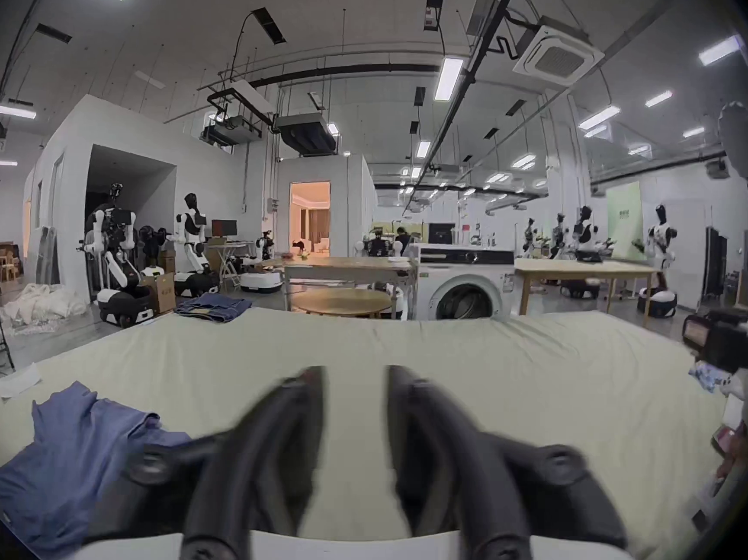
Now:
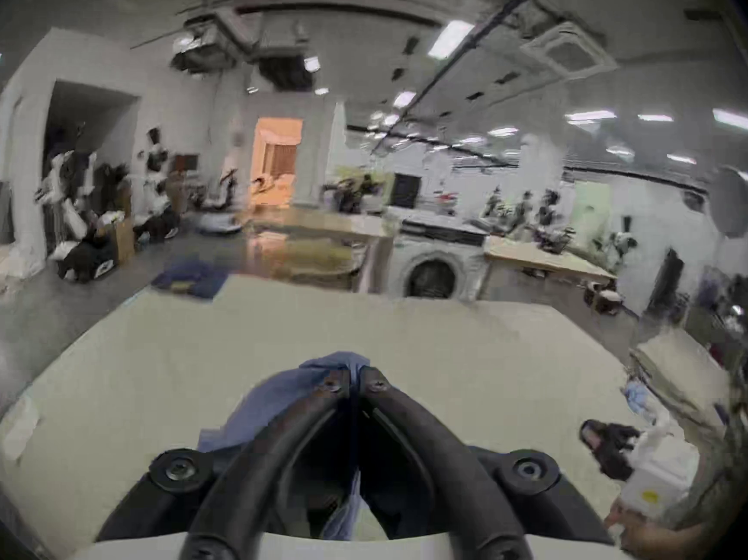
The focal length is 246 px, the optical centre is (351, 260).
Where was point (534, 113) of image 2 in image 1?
[550, 134]
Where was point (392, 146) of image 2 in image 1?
[425, 200]
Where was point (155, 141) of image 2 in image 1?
[192, 205]
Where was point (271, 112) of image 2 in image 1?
[301, 177]
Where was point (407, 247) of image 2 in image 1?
[433, 275]
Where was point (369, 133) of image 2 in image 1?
[400, 189]
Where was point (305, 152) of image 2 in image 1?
[337, 211]
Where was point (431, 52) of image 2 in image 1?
[436, 97]
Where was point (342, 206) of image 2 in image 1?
[372, 253]
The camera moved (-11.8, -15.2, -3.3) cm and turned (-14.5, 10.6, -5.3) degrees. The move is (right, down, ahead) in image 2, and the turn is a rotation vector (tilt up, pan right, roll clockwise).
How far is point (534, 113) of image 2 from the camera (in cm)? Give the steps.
Match in image 1: (550, 134)
Lens distortion: too large to triangulate
Depth ≈ 464.4 cm
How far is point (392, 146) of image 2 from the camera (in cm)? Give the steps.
Match in image 1: (425, 200)
Lens distortion: too large to triangulate
Depth ≈ 757.8 cm
